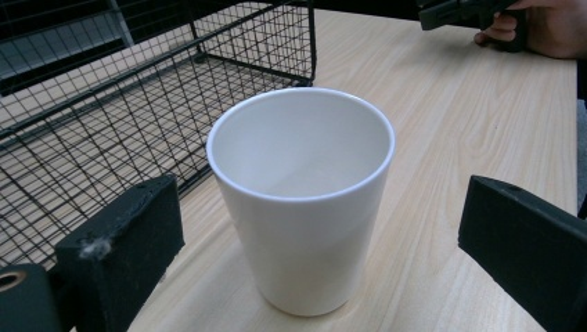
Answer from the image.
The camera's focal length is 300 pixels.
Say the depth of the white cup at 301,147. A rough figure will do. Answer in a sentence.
Seen from the camera, the white cup at 301,147 lies at a depth of 0.16 m.
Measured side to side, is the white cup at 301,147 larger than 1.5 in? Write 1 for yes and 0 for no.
1
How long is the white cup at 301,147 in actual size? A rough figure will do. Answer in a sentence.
The overall length of the white cup at 301,147 works out to 0.11 m.
